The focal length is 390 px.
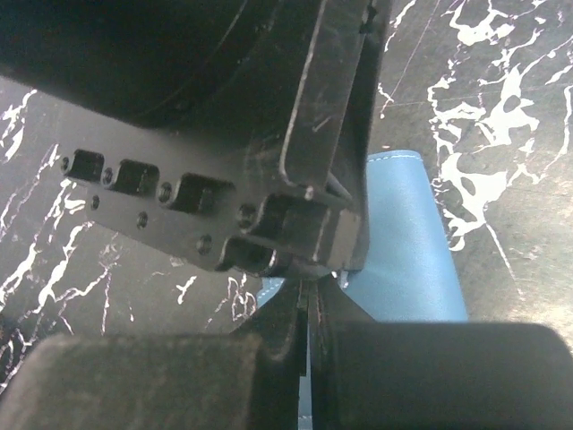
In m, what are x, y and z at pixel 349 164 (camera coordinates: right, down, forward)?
(0.019, -0.015, 0.116)

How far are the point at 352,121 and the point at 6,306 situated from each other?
26.4 centimetres

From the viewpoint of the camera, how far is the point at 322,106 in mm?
65

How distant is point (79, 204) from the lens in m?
0.27

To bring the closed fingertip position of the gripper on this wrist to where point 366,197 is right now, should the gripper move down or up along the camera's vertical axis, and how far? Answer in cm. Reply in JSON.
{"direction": "up", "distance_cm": 2.6}

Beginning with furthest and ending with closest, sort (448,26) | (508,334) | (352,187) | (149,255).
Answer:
(149,255), (448,26), (352,187), (508,334)

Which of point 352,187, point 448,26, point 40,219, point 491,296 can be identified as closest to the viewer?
point 352,187

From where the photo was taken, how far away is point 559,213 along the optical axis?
5.60 inches

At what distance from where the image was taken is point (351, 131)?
4.50 inches

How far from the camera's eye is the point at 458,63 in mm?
182

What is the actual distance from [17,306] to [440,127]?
27.5 centimetres

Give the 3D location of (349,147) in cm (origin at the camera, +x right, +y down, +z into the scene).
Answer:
(1.9, -2.0, 11.5)

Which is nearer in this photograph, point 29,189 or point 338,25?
point 338,25

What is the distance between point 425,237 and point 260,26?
11.0 centimetres

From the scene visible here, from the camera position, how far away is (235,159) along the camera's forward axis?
6.8 centimetres

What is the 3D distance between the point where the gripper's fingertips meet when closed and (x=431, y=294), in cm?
4.6

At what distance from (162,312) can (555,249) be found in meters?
0.18

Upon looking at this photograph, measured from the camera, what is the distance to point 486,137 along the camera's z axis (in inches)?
6.46

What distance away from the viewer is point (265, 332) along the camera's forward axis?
7.9 cm

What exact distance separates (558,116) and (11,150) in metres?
0.38

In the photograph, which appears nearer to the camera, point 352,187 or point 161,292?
point 352,187

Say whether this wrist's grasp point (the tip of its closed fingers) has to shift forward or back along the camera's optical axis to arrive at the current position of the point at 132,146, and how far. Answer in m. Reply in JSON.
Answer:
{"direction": "back", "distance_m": 0.066}

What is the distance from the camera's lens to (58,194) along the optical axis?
27.9 centimetres

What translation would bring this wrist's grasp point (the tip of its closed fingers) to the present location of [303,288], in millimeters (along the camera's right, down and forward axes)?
(-5, 0, -39)

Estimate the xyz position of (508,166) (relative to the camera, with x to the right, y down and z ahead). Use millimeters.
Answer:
(93, -21, 156)

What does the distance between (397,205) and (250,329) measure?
9.5cm

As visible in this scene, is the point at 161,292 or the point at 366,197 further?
the point at 161,292
